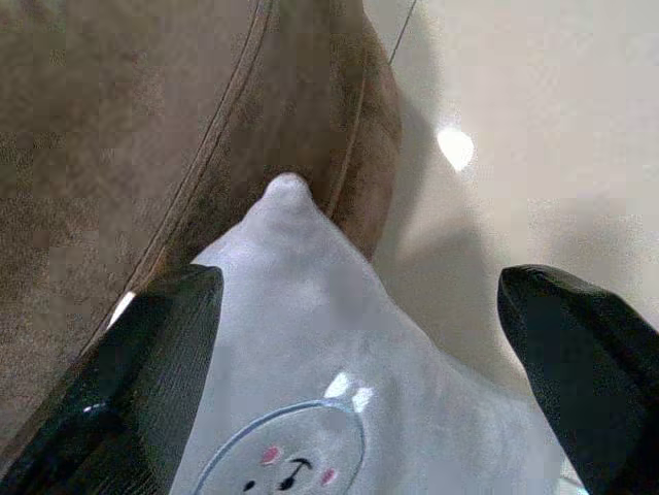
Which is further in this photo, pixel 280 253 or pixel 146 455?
pixel 280 253

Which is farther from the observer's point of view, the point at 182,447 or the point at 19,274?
the point at 19,274

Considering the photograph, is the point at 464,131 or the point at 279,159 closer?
the point at 279,159

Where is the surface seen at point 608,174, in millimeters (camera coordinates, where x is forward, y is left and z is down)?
(432, -295, -71)

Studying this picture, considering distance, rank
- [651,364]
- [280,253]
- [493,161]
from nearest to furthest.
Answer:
1. [651,364]
2. [280,253]
3. [493,161]

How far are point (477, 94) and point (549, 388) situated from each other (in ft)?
1.68

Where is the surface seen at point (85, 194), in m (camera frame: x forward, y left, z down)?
(0.205, 0.118, -0.024)

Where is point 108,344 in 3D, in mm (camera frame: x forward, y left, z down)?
(66, 34, 16)

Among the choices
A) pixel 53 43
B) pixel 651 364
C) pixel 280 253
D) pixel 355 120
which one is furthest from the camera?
pixel 355 120

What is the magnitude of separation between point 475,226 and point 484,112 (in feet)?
0.48

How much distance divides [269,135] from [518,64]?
1.347 ft

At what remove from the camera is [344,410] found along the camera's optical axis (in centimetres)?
18.5

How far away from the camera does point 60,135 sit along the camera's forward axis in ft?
0.69

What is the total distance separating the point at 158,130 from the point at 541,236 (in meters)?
0.39

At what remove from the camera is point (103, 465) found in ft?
0.19

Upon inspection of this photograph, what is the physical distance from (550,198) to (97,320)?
44.1cm

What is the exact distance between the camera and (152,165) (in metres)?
0.21

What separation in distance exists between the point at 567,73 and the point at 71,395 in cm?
57.7

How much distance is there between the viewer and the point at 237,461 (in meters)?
0.16

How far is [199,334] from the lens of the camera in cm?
8.7

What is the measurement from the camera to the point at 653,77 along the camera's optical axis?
1.463 ft

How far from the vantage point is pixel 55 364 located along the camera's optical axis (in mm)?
203

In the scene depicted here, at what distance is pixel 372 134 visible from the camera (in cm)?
39.0
